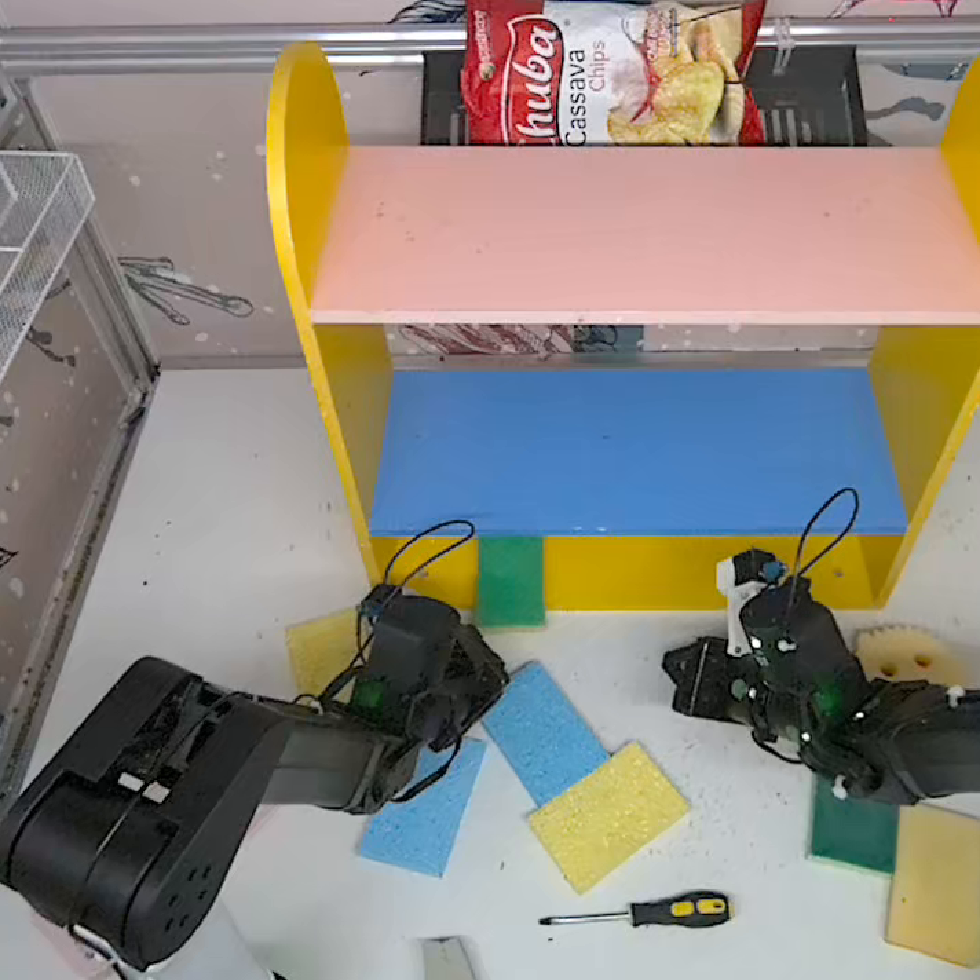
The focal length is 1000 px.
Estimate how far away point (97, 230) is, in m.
1.12
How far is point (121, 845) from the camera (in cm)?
46.7
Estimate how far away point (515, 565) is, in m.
1.02
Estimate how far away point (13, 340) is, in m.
0.82
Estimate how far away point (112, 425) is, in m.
1.23
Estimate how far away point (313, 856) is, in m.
0.85
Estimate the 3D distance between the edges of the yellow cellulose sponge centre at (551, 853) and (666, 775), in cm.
12.0
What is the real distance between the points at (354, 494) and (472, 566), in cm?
20.0
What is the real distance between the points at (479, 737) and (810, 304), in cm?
49.7
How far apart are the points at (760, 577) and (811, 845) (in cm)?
23.3
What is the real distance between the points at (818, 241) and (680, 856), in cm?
52.3
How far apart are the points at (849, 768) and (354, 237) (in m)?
0.52
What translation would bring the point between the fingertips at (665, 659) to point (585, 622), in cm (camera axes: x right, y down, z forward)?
-7.3, -2.6, 4.7
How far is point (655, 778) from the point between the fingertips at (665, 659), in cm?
10.6
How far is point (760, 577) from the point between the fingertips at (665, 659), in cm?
14.0
